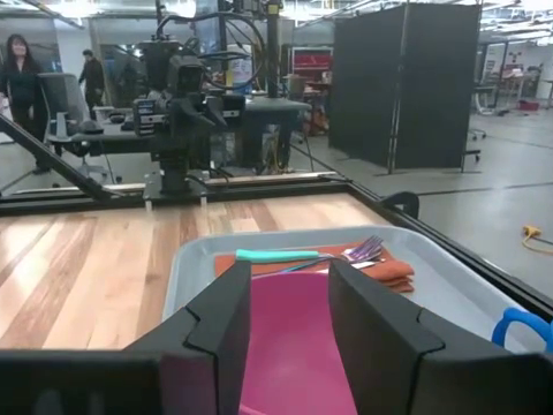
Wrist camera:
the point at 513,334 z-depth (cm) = 37.3
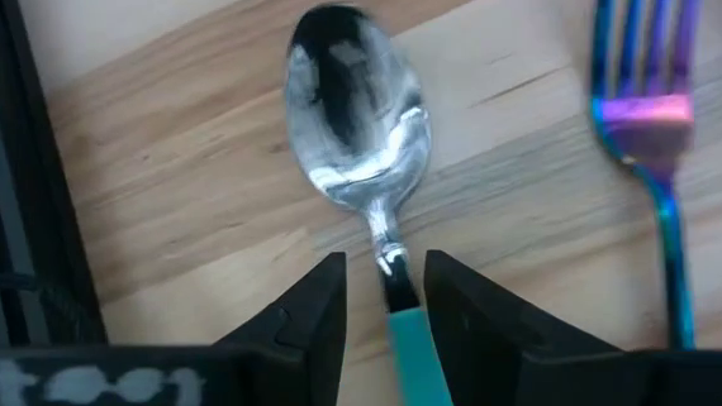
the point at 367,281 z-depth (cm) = 12.0
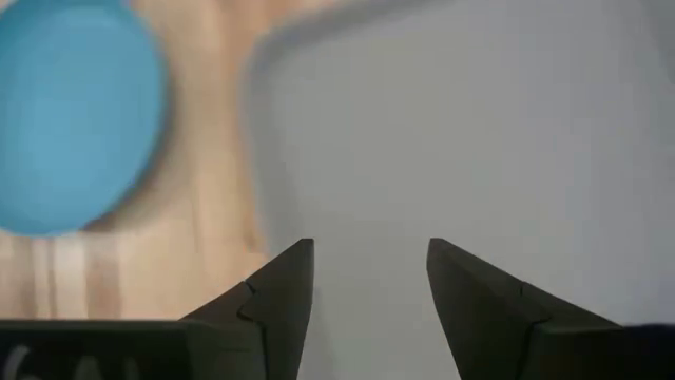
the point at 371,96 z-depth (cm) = 29.9
